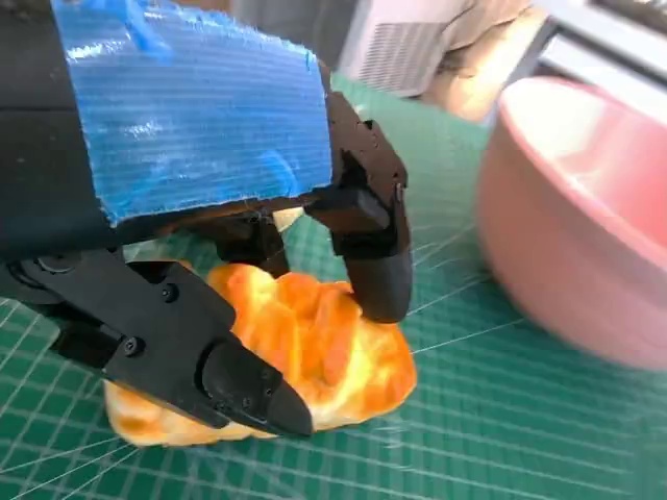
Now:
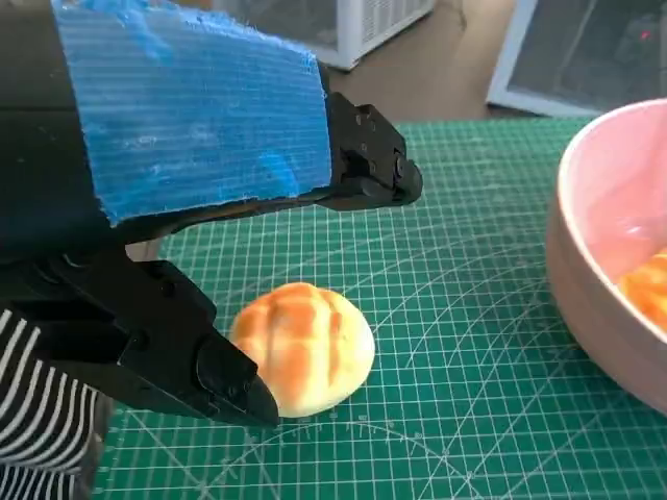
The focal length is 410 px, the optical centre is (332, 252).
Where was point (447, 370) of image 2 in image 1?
hidden
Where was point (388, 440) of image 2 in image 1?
hidden
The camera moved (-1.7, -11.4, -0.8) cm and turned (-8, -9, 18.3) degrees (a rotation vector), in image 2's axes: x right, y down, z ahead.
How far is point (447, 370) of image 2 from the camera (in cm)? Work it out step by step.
In image 1: hidden, so can't triangulate
Depth by eye ≈ 24.1 cm
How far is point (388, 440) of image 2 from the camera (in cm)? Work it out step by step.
In image 1: hidden, so can't triangulate
Depth by eye ≈ 21.9 cm
